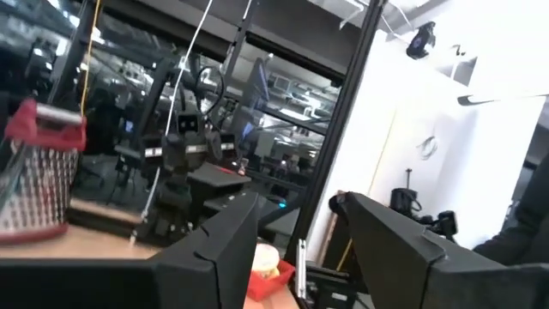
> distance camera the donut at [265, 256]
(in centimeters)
62.5 cm
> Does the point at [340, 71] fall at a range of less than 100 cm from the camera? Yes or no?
no
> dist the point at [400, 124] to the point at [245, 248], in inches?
147.6 in
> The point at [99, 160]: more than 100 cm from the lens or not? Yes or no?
yes
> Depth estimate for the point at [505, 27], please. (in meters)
2.896 m
